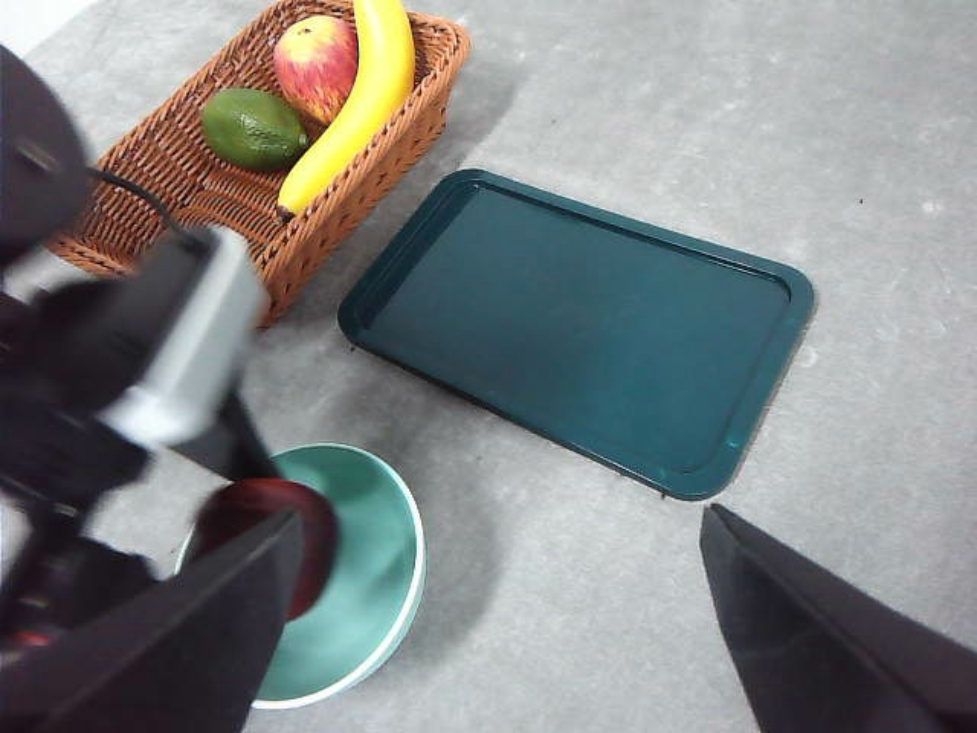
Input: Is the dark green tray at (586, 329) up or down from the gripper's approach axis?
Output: down
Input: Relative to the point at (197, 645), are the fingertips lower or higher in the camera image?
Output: higher
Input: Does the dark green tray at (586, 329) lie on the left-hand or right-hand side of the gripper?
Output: right
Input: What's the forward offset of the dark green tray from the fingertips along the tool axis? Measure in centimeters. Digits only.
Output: 29.5
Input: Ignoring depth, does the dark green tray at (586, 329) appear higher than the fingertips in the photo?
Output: yes
